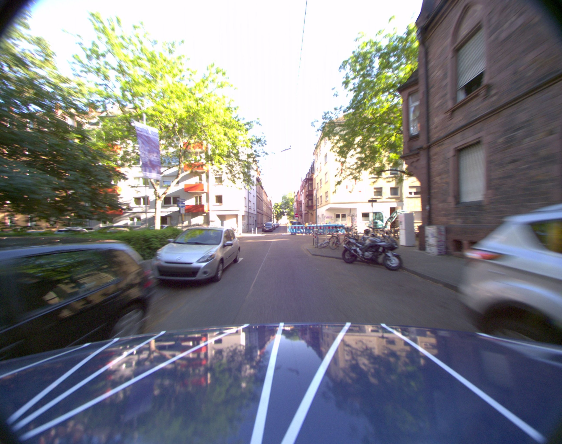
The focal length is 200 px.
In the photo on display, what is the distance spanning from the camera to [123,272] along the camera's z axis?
255 centimetres

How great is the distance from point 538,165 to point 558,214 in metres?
1.25

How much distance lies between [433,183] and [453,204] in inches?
52.4

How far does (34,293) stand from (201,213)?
1047 inches

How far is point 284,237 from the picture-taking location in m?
20.2

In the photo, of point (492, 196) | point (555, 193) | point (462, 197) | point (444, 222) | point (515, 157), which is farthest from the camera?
point (444, 222)

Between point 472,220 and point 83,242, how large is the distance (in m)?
12.4

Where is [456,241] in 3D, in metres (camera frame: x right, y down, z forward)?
(6.32, 0.64, 7.17)

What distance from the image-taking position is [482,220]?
20.6 ft

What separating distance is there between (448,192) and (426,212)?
48.9 inches

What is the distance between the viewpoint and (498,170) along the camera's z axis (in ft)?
19.0

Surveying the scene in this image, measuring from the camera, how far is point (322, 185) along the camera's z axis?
31334 mm

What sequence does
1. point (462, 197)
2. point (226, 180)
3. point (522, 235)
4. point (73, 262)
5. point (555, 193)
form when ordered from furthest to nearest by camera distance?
point (226, 180)
point (462, 197)
point (555, 193)
point (73, 262)
point (522, 235)

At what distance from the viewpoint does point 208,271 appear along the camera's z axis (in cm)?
484

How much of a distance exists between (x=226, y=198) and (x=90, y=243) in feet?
70.5

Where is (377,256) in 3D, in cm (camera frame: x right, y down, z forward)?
(315, 107, 651)

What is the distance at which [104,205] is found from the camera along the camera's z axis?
33.3 ft

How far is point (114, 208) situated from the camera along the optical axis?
397 inches

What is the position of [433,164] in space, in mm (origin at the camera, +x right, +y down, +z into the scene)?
(6351, -2493, 8287)

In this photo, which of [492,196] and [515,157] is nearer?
[515,157]

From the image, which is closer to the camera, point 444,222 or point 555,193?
point 555,193

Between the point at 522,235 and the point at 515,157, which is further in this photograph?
the point at 515,157

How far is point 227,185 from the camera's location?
24.2 m
